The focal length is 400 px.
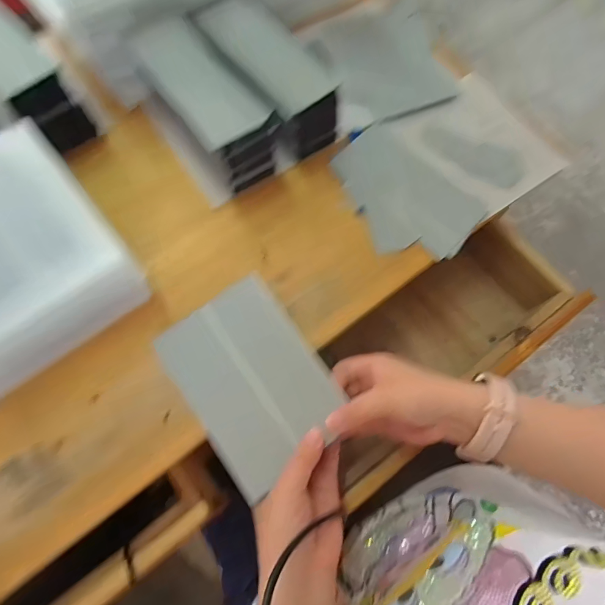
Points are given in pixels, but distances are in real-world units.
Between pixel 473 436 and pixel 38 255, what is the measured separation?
36.9 cm

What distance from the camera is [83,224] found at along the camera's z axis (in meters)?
0.341

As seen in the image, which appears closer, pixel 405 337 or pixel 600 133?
pixel 405 337

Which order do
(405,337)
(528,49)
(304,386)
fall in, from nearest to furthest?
(304,386) < (405,337) < (528,49)

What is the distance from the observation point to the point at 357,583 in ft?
1.219

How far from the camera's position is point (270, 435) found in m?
0.319

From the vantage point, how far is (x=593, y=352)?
115.8cm

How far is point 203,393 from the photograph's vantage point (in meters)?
0.330

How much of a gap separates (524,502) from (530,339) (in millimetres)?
171

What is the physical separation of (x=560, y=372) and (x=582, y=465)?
99.8 cm

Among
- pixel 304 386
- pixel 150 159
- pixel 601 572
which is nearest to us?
pixel 601 572

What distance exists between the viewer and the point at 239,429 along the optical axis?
32.1 centimetres

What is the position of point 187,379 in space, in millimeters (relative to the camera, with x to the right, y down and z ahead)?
(-92, 63, 334)

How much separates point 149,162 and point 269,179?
126 millimetres

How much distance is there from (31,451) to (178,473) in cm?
12.4

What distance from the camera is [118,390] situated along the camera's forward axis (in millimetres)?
351

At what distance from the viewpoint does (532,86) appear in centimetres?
149.9

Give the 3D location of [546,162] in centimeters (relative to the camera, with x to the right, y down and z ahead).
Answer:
(26.0, -14.9, 41.5)

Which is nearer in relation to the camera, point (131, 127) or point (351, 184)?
point (351, 184)

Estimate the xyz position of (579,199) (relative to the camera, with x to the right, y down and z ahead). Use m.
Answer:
(0.904, -0.335, 1.259)

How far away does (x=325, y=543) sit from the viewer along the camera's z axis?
29.6 cm

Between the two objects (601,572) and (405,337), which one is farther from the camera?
(405,337)

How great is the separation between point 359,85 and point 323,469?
15.80 inches
